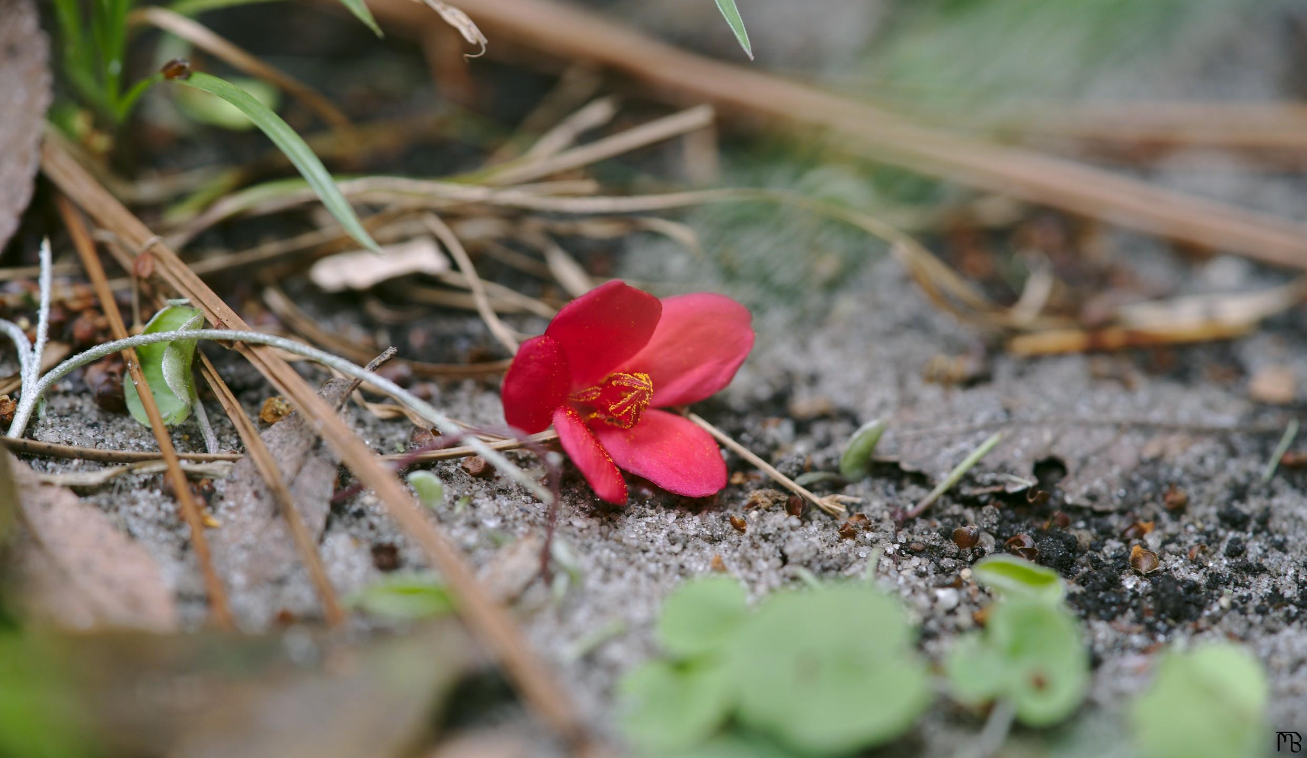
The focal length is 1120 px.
1. Can you estimate how wide the curled dry leaf seen at x=378, y=266 actually is?
0.004 m.
2. Does the width of the red flower exceed 0.01 m?
Yes.
3. length the curled dry leaf seen at x=378, y=266 please
0.019 m.
4. Of the curled dry leaf seen at x=378, y=266 and the red flower, which has the smaller depth?
The red flower.
